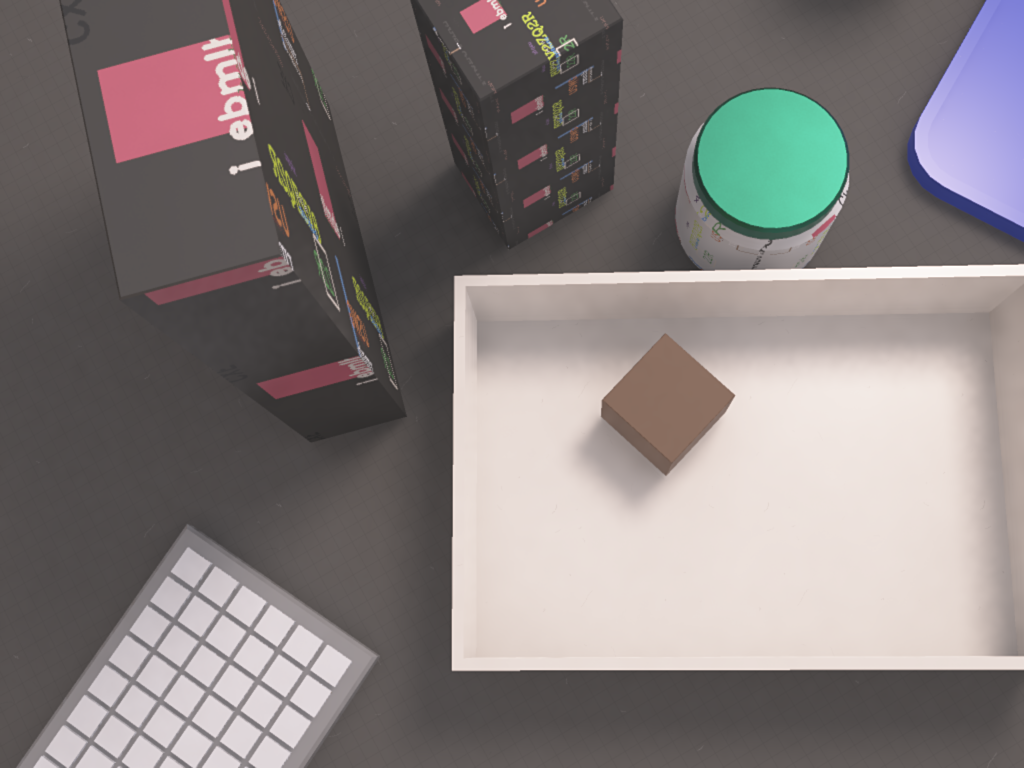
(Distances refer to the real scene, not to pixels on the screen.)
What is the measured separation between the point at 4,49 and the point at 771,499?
53.9cm

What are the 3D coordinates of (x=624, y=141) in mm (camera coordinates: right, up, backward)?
(67, 143, -740)

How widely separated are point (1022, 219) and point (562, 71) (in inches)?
12.03

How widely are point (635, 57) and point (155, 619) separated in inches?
16.79

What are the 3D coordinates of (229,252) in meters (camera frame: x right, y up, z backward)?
(-0.095, 0.044, -0.421)

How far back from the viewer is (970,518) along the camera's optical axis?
2.231 ft

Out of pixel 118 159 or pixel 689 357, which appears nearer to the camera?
pixel 118 159

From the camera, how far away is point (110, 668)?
2.222 ft

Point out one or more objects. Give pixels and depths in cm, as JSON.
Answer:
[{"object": "cube", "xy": [665, 404], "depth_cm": 65.3}, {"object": "box", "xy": [527, 102], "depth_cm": 55.9}]

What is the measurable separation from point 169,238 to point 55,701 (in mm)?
376

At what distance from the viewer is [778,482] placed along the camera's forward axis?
27.17 inches

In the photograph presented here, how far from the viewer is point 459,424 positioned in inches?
24.96

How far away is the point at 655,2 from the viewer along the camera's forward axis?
0.757 m

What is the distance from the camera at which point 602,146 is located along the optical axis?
660 millimetres

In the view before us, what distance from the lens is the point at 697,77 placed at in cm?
74.5

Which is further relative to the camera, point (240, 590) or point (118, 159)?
point (240, 590)

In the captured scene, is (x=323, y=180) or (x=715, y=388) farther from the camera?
(x=715, y=388)

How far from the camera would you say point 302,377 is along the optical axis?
57.4cm
